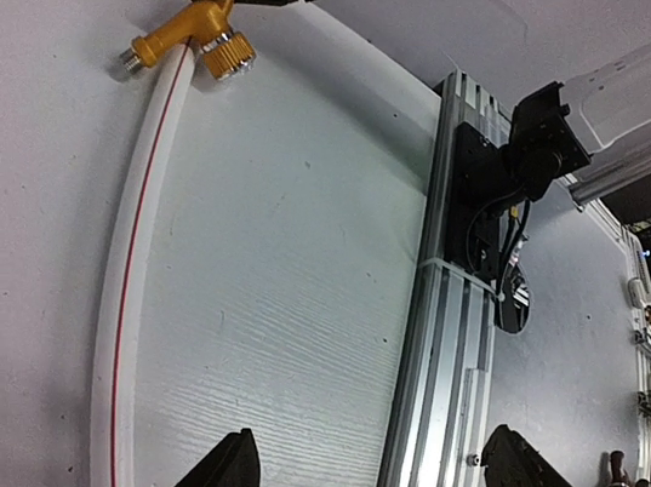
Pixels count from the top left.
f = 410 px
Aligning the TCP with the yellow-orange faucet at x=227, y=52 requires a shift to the left.
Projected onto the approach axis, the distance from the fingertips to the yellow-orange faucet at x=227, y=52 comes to 259 millimeters.
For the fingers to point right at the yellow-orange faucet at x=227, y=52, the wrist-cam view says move up.
